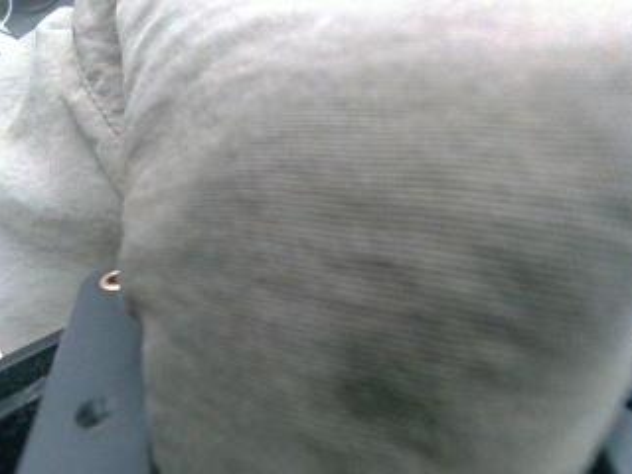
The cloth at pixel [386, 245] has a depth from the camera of 5.5 cm.
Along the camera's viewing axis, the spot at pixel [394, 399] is 5.6 cm out.
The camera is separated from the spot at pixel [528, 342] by 5.3 cm.
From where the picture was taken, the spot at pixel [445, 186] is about 5.4 cm away.
